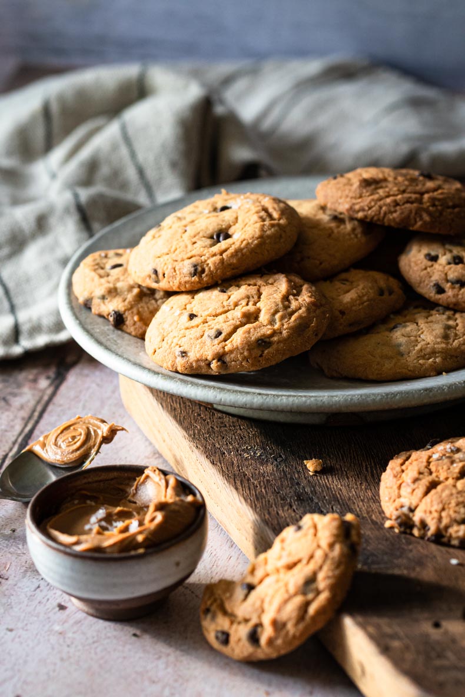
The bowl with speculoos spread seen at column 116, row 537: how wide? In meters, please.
0.069 meters
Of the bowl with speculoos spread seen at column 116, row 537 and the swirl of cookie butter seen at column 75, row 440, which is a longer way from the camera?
the swirl of cookie butter
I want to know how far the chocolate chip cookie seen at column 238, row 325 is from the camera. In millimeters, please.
491 millimeters
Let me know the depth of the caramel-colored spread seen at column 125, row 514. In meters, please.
0.448 meters
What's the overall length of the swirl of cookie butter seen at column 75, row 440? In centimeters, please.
4.7 centimeters
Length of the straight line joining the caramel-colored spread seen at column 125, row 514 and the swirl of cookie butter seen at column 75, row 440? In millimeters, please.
85 millimeters
